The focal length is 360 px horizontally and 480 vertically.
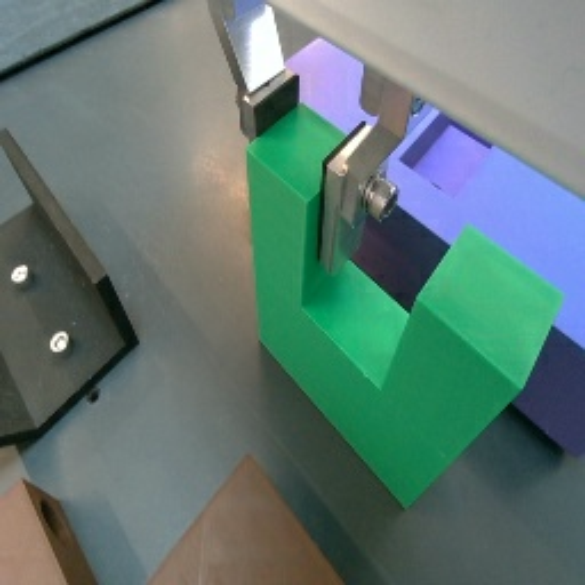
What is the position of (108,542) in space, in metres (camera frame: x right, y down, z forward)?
(-0.080, 0.085, 0.160)

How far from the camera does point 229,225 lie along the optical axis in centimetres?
24.6

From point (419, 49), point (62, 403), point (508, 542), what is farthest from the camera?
point (62, 403)

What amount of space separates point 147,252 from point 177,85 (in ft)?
0.49

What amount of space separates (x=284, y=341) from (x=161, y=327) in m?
0.07

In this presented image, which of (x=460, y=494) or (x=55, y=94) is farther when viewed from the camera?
(x=55, y=94)

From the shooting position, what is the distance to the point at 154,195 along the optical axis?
10.19 inches

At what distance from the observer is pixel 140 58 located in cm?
34.2

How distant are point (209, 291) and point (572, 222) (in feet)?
0.65

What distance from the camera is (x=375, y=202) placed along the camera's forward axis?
11.8 cm

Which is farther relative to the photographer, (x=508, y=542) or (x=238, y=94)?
(x=508, y=542)

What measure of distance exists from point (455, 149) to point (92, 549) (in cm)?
26.4

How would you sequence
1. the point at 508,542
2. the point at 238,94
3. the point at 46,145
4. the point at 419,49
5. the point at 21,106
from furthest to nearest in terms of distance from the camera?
the point at 21,106
the point at 46,145
the point at 508,542
the point at 238,94
the point at 419,49

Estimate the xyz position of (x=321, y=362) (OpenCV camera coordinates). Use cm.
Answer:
(1.7, 2.5, 17.2)

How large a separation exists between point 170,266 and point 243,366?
74 millimetres

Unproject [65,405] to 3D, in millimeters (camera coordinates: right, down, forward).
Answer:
(-114, 44, 183)

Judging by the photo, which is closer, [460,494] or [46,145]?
[460,494]

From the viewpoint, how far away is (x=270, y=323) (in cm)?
19.6

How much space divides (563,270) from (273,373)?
5.72 inches

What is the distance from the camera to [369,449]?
0.17m

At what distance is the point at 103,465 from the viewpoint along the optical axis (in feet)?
0.57

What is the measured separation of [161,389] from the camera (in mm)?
193

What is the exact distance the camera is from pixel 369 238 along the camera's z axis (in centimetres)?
20.9
